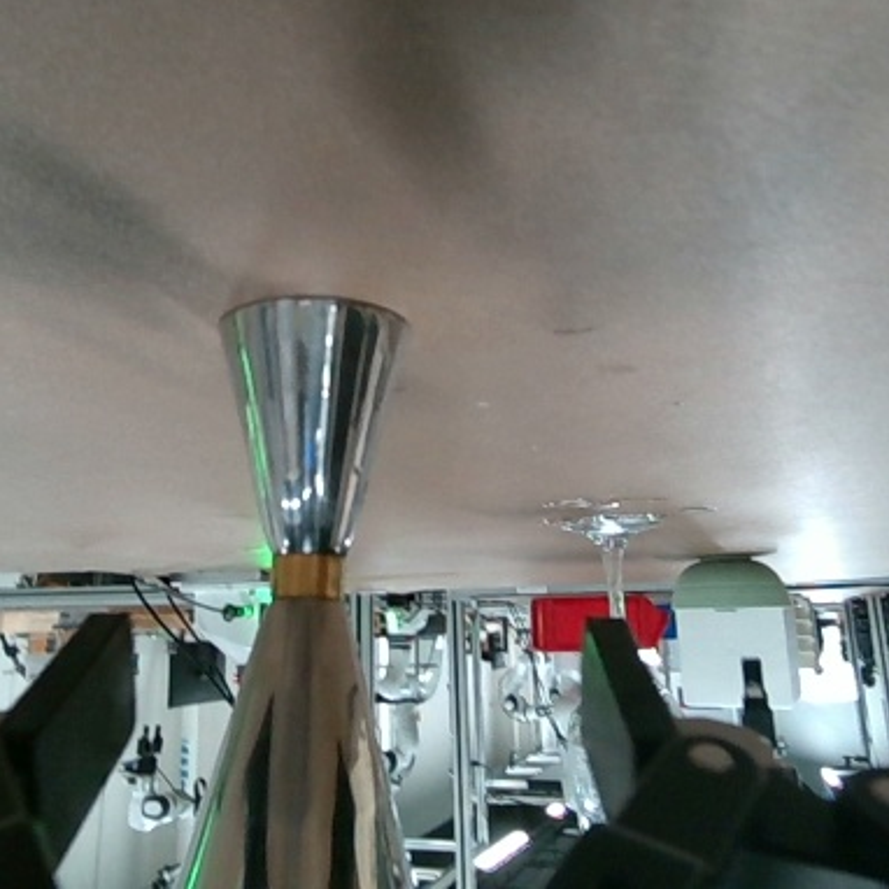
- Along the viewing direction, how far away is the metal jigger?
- About 14.9 centimetres
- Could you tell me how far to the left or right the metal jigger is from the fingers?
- 0.9 centimetres to the left
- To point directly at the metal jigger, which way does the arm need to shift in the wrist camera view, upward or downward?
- Down
